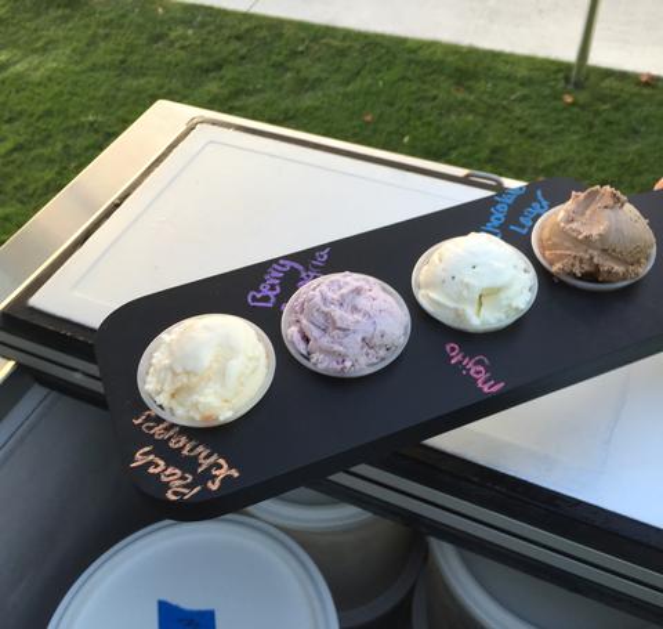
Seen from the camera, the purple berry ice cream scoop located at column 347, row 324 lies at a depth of five hundred thirty-four millimetres.
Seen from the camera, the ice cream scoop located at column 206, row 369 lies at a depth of five hundred twenty-six millimetres.
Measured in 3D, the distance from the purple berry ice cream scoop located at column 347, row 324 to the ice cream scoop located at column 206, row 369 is seventy-four millimetres.
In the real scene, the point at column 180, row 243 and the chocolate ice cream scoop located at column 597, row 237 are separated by two hundred sixty-one millimetres, point to point.
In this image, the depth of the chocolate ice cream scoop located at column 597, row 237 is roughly five hundred fifty-one millimetres.
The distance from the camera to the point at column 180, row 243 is six hundred sixty-five millimetres.
